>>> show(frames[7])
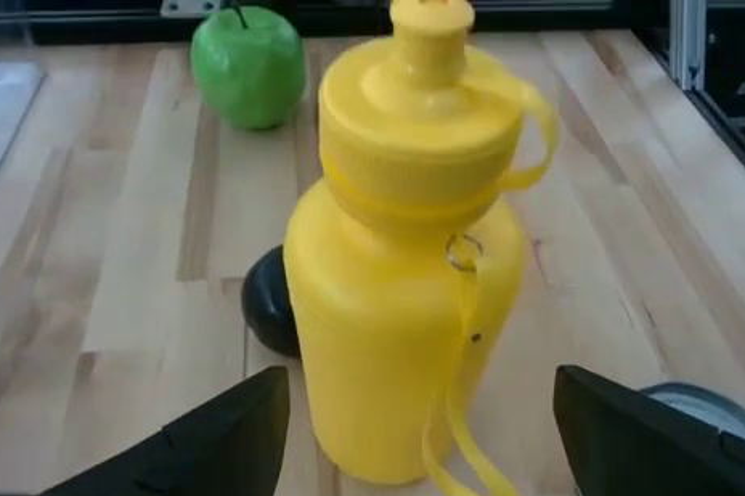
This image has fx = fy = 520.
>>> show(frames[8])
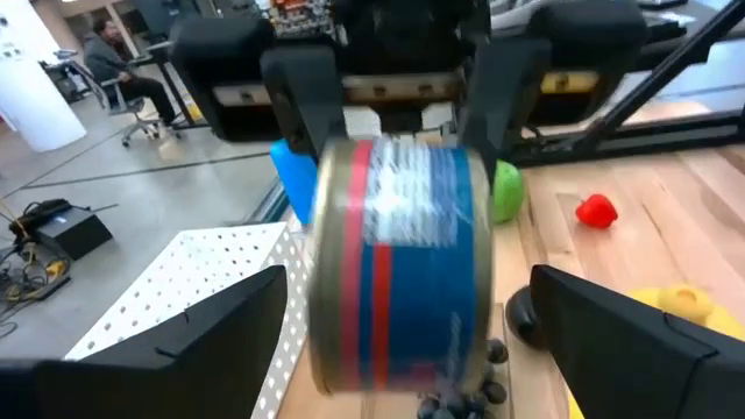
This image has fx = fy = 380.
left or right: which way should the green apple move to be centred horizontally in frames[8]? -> left
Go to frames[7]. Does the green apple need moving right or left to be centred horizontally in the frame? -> right
